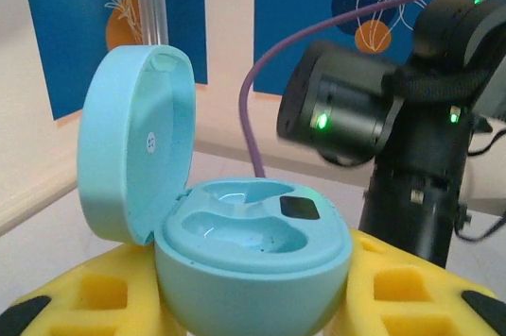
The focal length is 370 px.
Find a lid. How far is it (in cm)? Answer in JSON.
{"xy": [136, 133], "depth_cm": 7.7}
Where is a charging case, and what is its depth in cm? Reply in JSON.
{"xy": [289, 260], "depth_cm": 5.9}
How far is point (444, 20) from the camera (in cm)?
22.6
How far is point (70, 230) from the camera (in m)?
0.566
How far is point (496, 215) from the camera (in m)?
0.599
